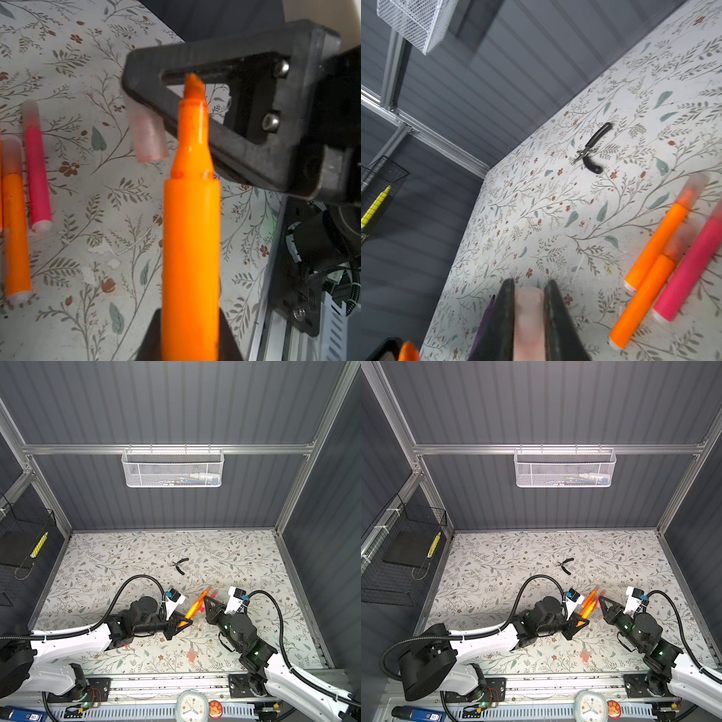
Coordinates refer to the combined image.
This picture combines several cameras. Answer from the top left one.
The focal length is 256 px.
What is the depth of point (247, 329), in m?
0.268
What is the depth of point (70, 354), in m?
0.190
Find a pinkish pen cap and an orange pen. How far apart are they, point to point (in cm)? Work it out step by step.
Pinkish pen cap: at (148, 138), depth ≈ 11.1 cm
Orange pen: at (191, 233), depth ≈ 6.4 cm
Offset in the image plane ≈ 3.4 cm
Depth offset = 11.1 - 6.4 = 4.7 cm
Straight-line distance = √(offset in the image plane² + depth offset²) = √(3.4² + 4.7²) = 5.8 cm
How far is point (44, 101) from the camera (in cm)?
28.9
